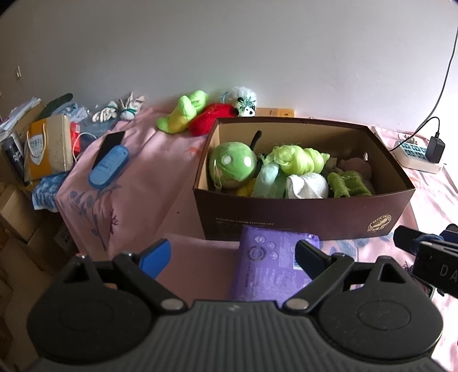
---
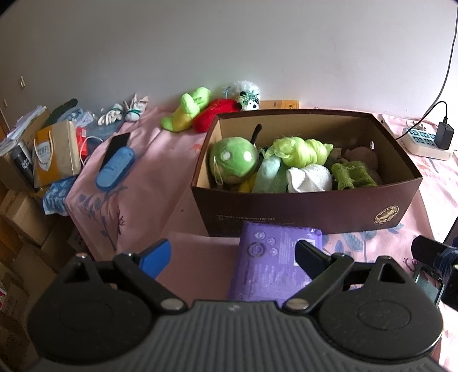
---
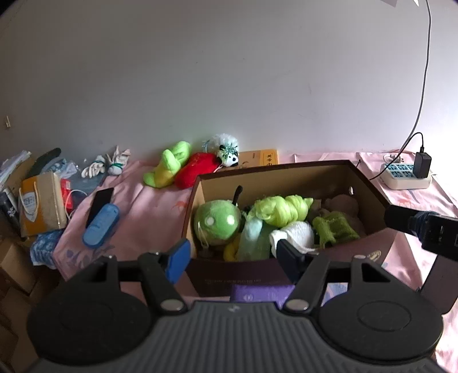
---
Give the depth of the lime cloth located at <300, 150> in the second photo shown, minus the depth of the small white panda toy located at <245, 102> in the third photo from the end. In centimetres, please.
-29.0 centimeters

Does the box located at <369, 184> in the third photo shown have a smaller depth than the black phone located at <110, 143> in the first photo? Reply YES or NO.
YES

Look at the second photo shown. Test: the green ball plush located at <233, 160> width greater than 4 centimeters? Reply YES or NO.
YES

